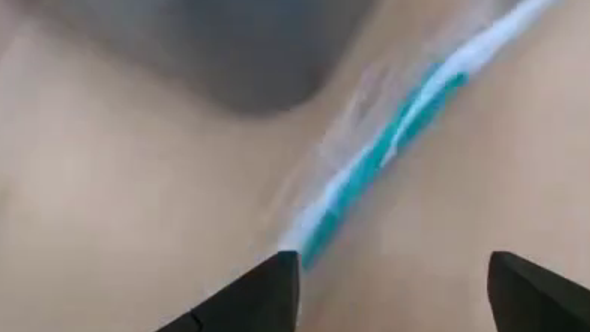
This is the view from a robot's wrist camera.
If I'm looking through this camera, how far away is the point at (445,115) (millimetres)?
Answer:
134
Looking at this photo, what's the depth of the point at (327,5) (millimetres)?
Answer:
148
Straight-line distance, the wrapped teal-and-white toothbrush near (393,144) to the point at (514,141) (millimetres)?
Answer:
34
